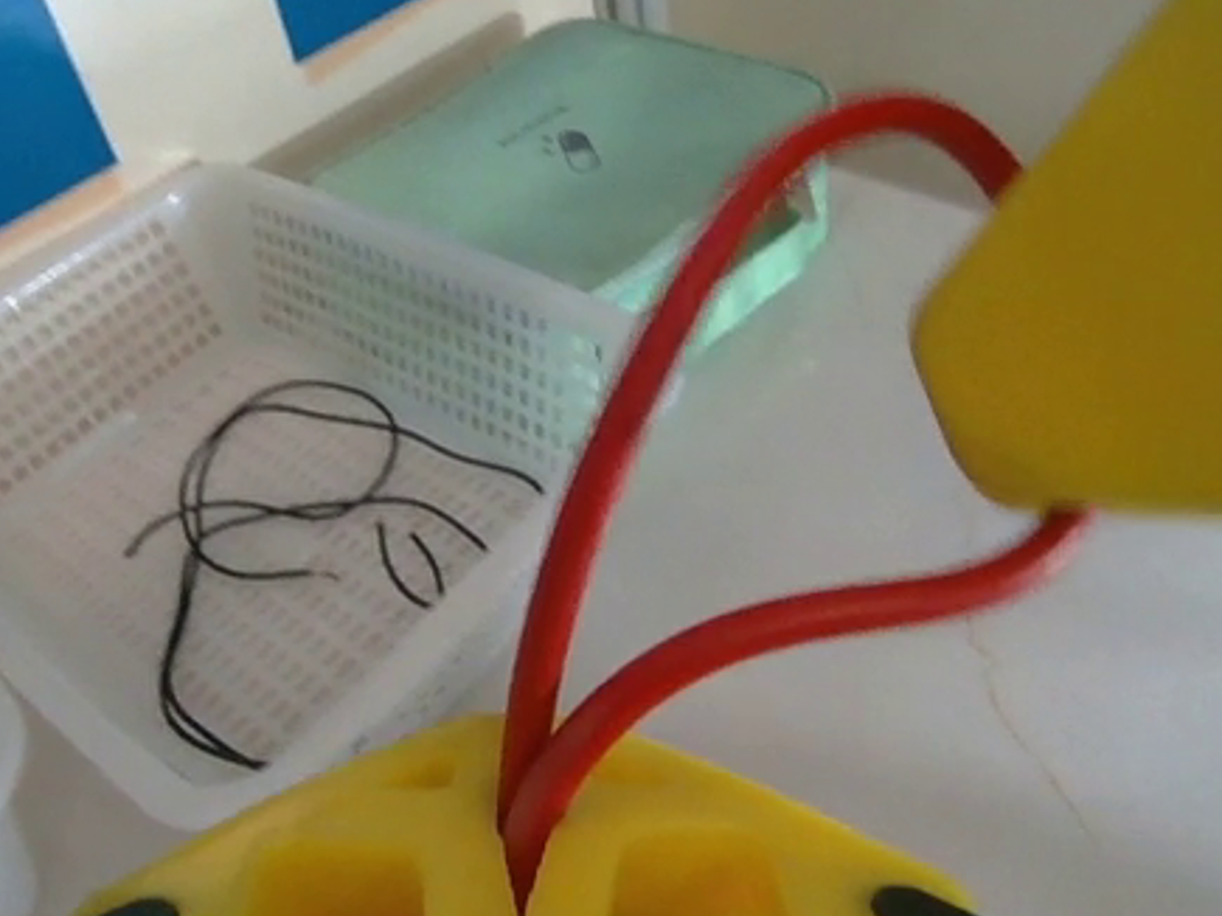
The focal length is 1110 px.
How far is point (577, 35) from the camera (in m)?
0.71
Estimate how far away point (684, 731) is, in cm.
43.7
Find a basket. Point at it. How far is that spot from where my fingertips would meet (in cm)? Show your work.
Where the fingertips would meet: pixel (525, 777), depth ≈ 9.4 cm
Basket: pixel (35, 422), depth ≈ 58.7 cm
Forward = object depth − fingertip depth = 58.7 − 9.4 = 49.3 cm
Right of the fingertips ≈ -25.3 cm
Down from the fingertips ≈ -0.5 cm
Total distance = √(forward² + right² + down²) = √(49.3² + (-25.3)² + (-0.5)²) = 55.4 cm
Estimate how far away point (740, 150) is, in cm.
58.1
